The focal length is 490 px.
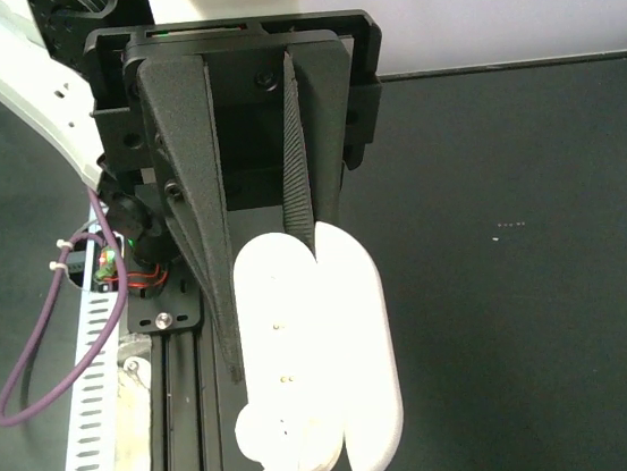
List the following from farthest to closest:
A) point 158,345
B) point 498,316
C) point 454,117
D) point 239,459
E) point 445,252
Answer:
point 454,117 → point 445,252 → point 498,316 → point 158,345 → point 239,459

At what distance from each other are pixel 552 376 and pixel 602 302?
104 mm

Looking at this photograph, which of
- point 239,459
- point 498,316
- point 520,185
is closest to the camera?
point 239,459

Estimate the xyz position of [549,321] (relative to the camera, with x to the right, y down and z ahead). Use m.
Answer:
(0.226, 0.083, 0.492)

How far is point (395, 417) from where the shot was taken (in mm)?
119

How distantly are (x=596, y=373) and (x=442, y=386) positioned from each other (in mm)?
142

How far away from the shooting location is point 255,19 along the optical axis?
164 mm

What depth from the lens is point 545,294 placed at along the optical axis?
0.509m

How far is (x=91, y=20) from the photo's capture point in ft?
0.778

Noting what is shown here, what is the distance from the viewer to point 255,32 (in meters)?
0.156

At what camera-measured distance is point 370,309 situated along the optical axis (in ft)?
0.416

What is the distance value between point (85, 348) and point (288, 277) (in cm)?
38.4

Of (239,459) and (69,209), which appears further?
(69,209)

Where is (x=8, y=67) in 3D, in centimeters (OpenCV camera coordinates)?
(-24.0, -13.2, 36.5)

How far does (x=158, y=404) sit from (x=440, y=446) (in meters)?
0.243

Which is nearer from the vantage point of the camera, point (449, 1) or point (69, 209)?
point (69, 209)

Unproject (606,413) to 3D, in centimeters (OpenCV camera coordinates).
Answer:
(25.2, 15.4, 44.4)

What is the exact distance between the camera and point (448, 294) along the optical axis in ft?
1.651

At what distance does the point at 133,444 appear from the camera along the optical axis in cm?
40.1

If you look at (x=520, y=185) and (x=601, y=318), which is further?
(x=520, y=185)

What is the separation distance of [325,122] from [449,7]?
0.656 m

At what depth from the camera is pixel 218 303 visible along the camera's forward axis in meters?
0.140

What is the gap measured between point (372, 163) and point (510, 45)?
0.364 meters
